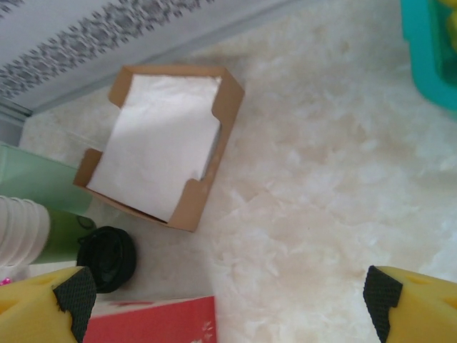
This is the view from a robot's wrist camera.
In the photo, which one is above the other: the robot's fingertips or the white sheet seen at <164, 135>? The white sheet seen at <164, 135>
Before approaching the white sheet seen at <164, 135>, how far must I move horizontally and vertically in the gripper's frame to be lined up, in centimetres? 8.9 centimetres left; 4.9 centimetres down
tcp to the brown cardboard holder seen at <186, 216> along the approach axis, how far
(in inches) About 8.5 inches
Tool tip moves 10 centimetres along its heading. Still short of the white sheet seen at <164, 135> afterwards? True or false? True
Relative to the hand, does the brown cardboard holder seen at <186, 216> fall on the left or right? Left
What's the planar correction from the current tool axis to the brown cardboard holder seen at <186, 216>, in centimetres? 5.0 centimetres left; 12.1 centimetres down
